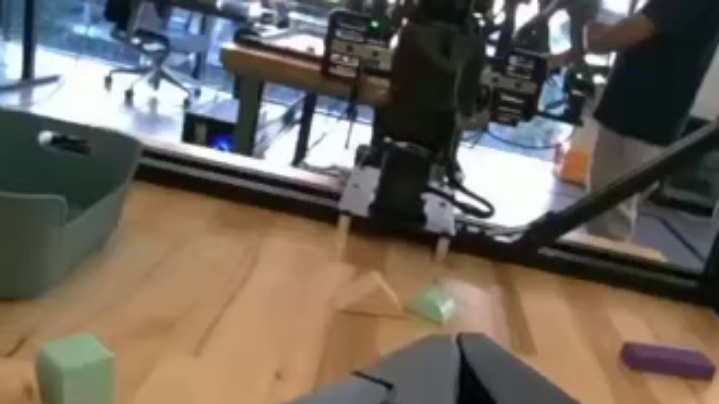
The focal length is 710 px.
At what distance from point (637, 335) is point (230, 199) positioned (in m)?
0.433

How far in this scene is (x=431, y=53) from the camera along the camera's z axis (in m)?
0.569

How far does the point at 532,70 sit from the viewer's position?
61.9 cm

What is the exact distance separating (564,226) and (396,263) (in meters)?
0.199

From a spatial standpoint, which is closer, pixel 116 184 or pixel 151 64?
pixel 116 184

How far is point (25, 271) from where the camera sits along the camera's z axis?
1.523 ft

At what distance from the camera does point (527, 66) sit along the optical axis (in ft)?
2.026

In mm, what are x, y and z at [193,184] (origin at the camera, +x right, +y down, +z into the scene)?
(-177, -18, 768)

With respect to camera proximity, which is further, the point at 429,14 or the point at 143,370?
the point at 429,14

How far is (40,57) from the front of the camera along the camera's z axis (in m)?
4.693

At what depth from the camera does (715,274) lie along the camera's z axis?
748 millimetres

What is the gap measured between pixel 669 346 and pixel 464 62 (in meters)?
0.320

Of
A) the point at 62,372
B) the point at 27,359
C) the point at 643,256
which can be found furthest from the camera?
the point at 643,256

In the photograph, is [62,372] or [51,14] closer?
[62,372]

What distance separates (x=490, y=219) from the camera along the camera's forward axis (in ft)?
2.702

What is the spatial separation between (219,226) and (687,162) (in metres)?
0.480

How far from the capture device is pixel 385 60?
0.592 m

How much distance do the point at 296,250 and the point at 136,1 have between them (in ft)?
13.903

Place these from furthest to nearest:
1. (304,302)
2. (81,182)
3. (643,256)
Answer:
(643,256) > (81,182) > (304,302)

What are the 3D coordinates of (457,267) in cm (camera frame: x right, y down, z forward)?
(10.0, 6.7, 71.1)

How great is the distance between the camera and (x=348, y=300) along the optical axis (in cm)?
58.3

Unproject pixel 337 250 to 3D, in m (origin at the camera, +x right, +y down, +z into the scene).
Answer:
(-0.020, 0.048, 0.690)

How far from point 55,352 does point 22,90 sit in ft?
14.422
